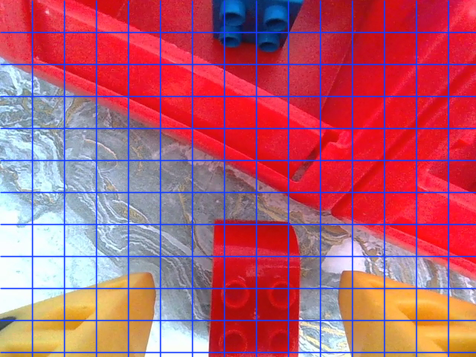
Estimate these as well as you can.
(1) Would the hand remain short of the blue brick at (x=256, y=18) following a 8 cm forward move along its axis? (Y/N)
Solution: N
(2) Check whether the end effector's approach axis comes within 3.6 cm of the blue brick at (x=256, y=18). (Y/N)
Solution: N
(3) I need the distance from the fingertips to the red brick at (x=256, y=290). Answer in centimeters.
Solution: 0.7 cm
